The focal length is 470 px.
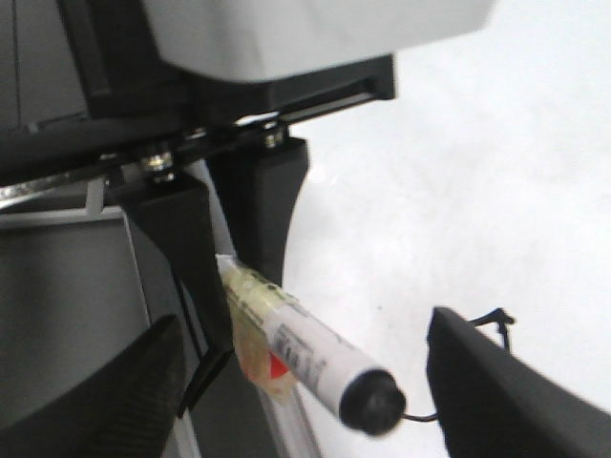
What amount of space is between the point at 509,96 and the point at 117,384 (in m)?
0.28

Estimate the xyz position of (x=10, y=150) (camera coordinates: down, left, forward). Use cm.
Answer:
(-1.7, 7.3, 11.5)

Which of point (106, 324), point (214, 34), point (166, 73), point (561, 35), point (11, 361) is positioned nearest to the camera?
point (214, 34)

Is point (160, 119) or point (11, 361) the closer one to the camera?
point (160, 119)

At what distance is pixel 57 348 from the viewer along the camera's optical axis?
1.09 m

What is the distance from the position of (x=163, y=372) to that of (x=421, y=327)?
20.1cm

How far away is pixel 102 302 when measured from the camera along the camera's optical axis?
117.6 centimetres

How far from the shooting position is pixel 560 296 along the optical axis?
0.25 metres

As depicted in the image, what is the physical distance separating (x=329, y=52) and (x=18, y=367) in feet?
3.96

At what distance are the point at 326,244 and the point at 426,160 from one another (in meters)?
0.08

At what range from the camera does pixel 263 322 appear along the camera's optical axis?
140 millimetres

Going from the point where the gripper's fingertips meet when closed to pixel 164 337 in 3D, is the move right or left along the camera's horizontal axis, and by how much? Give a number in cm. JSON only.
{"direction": "left", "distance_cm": 3.1}

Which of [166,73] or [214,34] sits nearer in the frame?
[214,34]

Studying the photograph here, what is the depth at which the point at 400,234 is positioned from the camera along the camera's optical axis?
29.1 centimetres

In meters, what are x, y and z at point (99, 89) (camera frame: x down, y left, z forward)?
(-0.032, 0.051, 0.115)

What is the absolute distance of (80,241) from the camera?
4.106 ft

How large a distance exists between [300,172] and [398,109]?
0.18m

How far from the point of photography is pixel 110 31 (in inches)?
4.34

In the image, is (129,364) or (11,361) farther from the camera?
(11,361)

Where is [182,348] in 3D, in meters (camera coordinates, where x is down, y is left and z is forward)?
(0.028, 0.028, 0.103)

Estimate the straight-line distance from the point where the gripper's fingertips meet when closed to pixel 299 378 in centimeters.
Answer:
0.9

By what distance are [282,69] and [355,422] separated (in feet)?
0.24

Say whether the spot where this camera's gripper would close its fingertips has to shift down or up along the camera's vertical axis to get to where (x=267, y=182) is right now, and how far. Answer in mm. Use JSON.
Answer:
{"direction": "up", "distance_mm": 44}

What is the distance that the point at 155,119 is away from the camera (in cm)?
12.4

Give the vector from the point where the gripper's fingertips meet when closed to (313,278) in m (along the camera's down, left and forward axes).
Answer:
(0.007, -0.002, 0.186)

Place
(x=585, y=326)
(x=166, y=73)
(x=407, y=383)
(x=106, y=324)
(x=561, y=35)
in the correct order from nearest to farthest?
(x=166, y=73) → (x=585, y=326) → (x=407, y=383) → (x=561, y=35) → (x=106, y=324)

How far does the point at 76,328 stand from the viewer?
3.688ft
